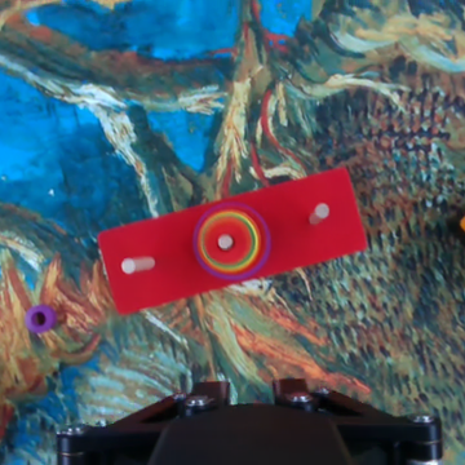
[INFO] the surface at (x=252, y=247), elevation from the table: 0.04 metres
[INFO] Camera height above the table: 0.40 metres
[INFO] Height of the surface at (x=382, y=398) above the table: 0.00 metres
